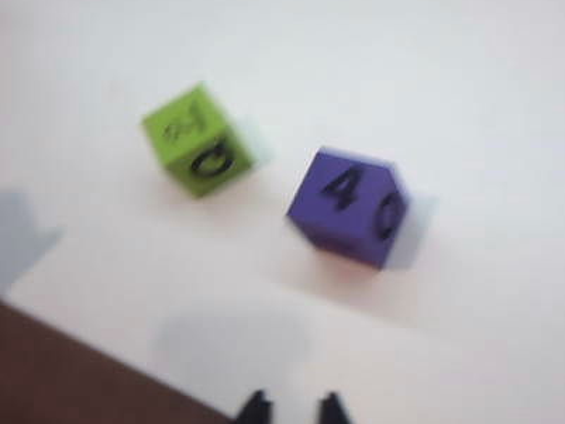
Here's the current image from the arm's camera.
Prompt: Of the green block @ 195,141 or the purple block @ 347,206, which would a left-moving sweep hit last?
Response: the green block

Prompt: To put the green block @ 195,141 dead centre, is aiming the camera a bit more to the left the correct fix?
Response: yes

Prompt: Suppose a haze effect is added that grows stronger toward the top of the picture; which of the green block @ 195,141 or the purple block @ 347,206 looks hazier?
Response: the green block

